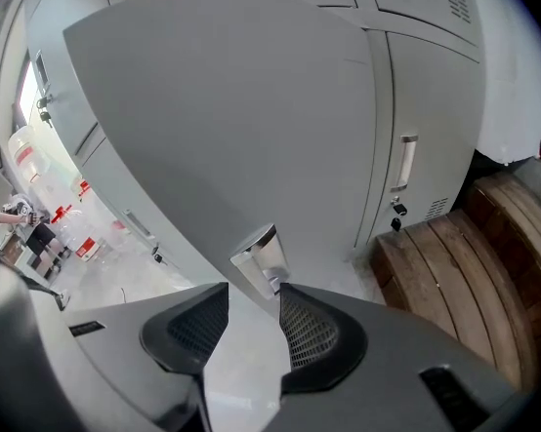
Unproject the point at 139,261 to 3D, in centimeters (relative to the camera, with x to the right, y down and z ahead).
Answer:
(-69.7, 25.5, 60.7)

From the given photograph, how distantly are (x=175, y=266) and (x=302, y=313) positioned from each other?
0.470 m

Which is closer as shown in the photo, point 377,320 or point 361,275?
point 377,320

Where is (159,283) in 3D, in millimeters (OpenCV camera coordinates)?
(-471, 297, 510)

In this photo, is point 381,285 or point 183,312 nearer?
point 183,312

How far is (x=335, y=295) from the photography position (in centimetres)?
8.4

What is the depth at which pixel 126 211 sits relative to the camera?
0.252 meters

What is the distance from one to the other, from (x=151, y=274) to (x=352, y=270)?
79.8 centimetres

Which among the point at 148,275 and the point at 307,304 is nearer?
the point at 307,304

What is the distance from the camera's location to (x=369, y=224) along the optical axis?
10.50 inches

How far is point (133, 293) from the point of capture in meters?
0.488

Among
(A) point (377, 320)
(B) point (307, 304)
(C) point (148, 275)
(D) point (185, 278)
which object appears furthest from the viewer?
(C) point (148, 275)

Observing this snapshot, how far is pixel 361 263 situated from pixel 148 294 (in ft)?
2.630

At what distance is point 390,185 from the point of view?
20.6 cm

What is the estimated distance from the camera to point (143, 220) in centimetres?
27.2

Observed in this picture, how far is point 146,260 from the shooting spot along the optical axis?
605 mm

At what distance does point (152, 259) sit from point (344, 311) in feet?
2.765

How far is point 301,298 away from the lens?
85 millimetres

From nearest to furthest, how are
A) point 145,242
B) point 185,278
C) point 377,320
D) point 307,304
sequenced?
point 377,320
point 307,304
point 145,242
point 185,278

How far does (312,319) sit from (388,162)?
8.81 inches

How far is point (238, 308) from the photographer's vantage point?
38.2 centimetres

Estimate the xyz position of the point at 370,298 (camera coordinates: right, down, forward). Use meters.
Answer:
(0.247, 0.204, 0.304)

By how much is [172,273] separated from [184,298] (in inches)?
24.32
